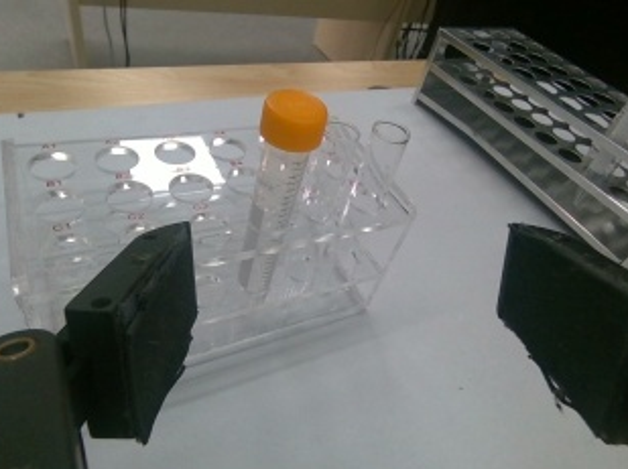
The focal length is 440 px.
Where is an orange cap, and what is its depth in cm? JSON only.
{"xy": [295, 108], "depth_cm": 13.7}
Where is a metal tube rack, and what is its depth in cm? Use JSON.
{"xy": [535, 137], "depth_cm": 34.3}
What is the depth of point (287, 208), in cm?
16.4
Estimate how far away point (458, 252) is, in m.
0.295
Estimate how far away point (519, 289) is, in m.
0.095
